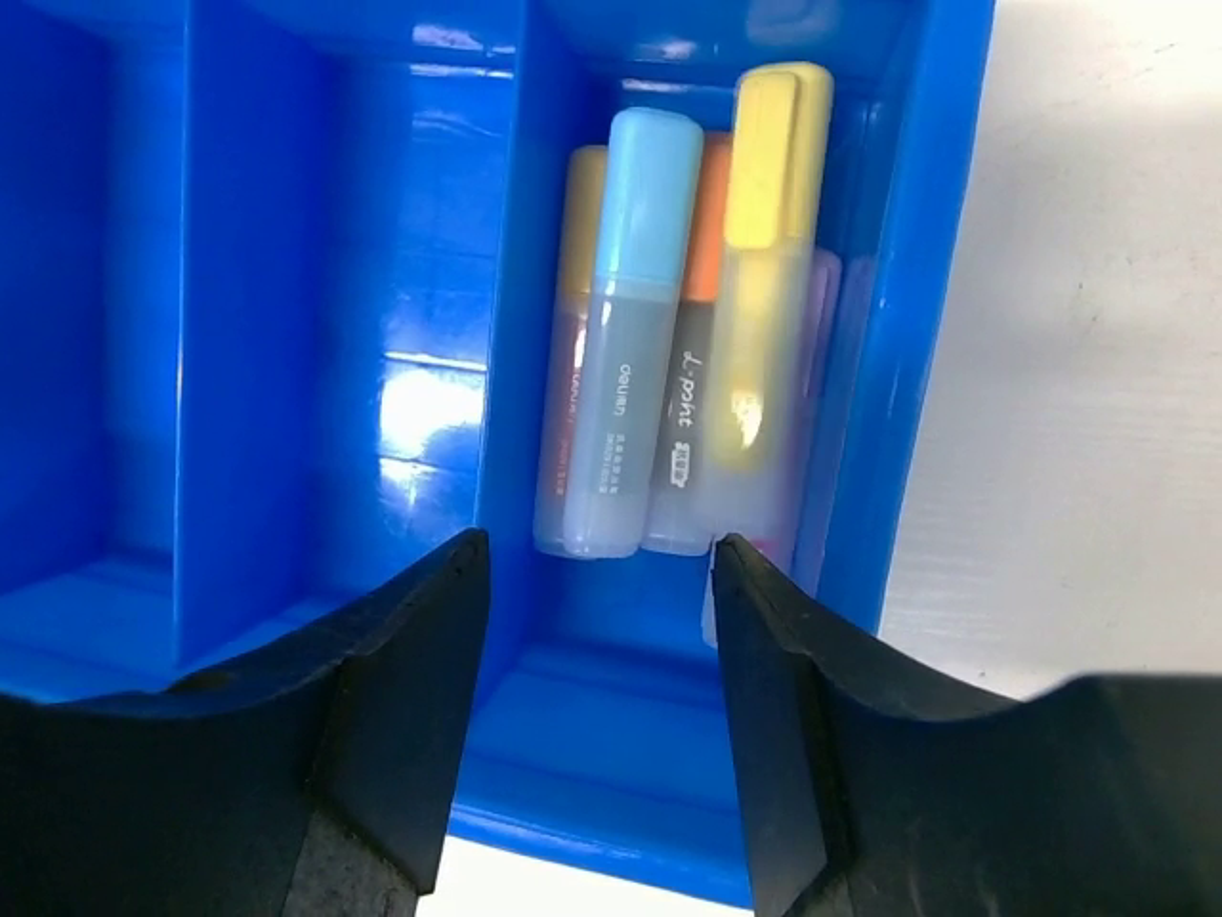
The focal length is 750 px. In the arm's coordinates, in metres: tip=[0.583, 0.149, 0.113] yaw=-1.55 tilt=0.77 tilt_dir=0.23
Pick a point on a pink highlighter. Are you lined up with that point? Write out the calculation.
Pink highlighter: at (778, 543)
Where the gripper would land, going straight down: (650, 497)
Offset right in the image ≈ 0.035 m
Offset up in the image ≈ -0.014 m
Image right, in the arm's axes = (cos(yaw), sin(yaw)) = (cos(-1.55), sin(-1.55)) = (0.021, -1.000)
Image up, in the arm's axes = (-sin(yaw), cos(yaw)) = (1.000, 0.021)
Move = offset right × image right + offset up × image up = 0.035 × (0.021, -1.000) + (-0.014) × (1.000, 0.021) = (-0.013, -0.035) m
Goal = tip + move = (0.583, 0.149) + (-0.013, -0.035) = (0.570, 0.114) m
Length of the move = √((-0.013)² + (-0.035)²) = 0.037 m
Lined up (within 0.02 m)? 0.037 ≥ 0.02, so no
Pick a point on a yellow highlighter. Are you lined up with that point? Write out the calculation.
Yellow highlighter: at (783, 109)
Where the gripper would land, going straight down: (650, 497)
Offset right in the image ≈ 0.034 m
Offset up in the image ≈ 0.095 m
Image right, in the arm's axes = (cos(yaw), sin(yaw)) = (cos(-1.55), sin(-1.55)) = (0.021, -1.000)
Image up, in the arm's axes = (-sin(yaw), cos(yaw)) = (1.000, 0.021)
Move = offset right × image right + offset up × image up = 0.034 × (0.021, -1.000) + 0.095 × (1.000, 0.021) = (0.096, -0.032) m
Goal = tip + move = (0.583, 0.149) + (0.096, -0.032) = (0.679, 0.117) m
Length of the move = √(0.096² + (-0.032)²) = 0.101 m
Lined up (within 0.02 m)? 0.101 ≥ 0.02, so no
